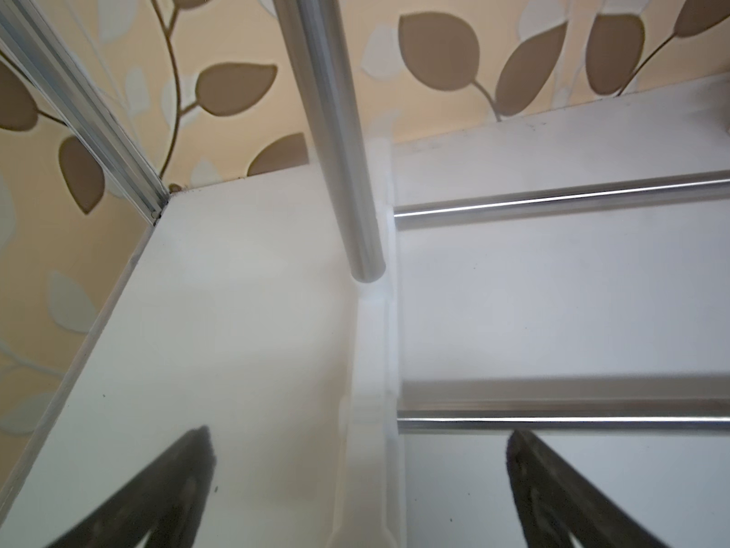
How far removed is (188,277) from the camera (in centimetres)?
31.6

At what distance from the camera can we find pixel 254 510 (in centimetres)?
17.7

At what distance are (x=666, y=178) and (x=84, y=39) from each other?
58.6 centimetres

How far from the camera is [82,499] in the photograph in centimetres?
19.8

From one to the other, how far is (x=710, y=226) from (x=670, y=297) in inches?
3.41

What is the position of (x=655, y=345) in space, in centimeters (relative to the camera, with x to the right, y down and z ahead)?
(18.6, 4.3, 19.9)

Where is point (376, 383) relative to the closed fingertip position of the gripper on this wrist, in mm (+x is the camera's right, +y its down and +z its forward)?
(8, 7, 73)

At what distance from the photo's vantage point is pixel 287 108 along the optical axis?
1.326 ft

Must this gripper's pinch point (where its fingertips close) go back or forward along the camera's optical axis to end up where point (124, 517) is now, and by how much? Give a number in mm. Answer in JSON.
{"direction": "back", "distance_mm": 34}

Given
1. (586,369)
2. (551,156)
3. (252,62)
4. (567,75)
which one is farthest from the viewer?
(567,75)

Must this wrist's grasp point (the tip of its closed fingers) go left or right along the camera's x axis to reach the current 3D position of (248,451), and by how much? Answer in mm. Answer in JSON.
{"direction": "left", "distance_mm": 74}

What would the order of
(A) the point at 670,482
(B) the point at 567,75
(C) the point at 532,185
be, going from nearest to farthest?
1. (A) the point at 670,482
2. (C) the point at 532,185
3. (B) the point at 567,75

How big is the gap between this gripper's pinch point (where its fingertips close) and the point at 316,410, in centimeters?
12.2

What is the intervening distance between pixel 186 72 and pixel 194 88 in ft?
0.056

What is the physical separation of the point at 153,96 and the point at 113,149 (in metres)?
0.084

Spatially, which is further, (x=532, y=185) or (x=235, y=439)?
(x=532, y=185)

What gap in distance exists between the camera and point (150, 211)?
1.454 ft

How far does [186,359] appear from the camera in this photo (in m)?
0.252

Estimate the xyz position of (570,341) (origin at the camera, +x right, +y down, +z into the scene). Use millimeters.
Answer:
(139, 43, 209)

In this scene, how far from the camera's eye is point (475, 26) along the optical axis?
358 mm

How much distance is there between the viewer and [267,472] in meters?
0.188

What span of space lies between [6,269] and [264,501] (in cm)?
31.3

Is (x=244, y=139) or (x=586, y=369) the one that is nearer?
(x=586, y=369)

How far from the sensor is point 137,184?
42.1cm

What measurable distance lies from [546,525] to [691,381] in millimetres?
180

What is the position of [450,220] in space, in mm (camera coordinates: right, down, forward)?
(84, -49, 301)

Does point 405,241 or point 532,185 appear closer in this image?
point 405,241
